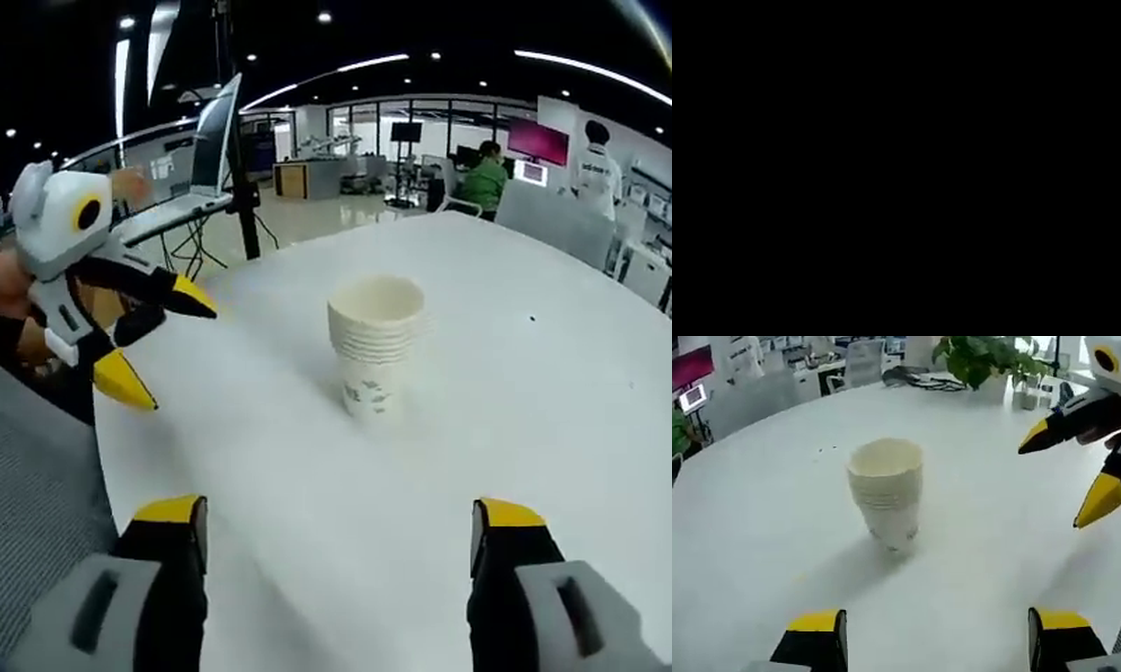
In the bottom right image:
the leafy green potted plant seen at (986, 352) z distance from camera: 0.575 m
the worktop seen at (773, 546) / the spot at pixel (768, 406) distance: 0.823 m
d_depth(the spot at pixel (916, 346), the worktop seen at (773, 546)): 1.098 m
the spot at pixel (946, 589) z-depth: 0.233 m
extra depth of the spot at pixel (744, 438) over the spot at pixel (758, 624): 0.498 m
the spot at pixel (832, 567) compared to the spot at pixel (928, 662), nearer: the spot at pixel (928, 662)
